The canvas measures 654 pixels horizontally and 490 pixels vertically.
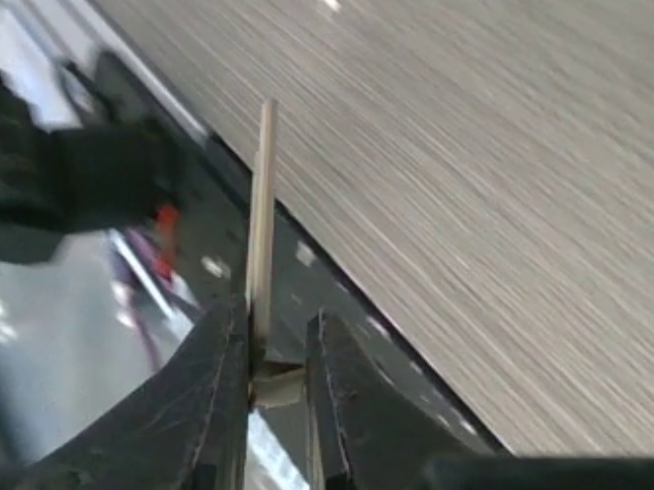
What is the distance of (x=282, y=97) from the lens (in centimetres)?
39.7

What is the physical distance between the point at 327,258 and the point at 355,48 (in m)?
0.10

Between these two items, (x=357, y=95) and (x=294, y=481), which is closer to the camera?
(x=357, y=95)

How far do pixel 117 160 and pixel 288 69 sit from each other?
0.384 ft

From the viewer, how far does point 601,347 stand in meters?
0.28

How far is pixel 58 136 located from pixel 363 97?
0.588ft

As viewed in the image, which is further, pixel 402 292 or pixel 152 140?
pixel 152 140

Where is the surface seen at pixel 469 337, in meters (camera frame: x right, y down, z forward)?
(0.053, 0.035, 0.323)

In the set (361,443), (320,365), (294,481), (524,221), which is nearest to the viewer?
(361,443)

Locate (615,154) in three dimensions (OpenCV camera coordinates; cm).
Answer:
(8.8, -2.8, 26.4)

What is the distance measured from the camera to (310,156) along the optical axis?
38.6 cm

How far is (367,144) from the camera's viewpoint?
0.35 meters

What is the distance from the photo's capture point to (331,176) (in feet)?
1.23

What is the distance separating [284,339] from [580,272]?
17.8cm

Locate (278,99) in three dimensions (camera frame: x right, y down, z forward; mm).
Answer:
(-23, -69, 399)

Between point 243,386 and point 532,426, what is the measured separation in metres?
0.21

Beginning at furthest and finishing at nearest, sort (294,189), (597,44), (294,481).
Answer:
(294,481), (294,189), (597,44)

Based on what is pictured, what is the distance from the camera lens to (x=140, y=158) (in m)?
0.46

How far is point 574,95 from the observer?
273mm

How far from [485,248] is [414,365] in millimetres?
65

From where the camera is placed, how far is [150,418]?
0.09 metres

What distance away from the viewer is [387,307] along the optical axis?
35.9 centimetres

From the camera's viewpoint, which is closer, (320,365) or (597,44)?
(320,365)
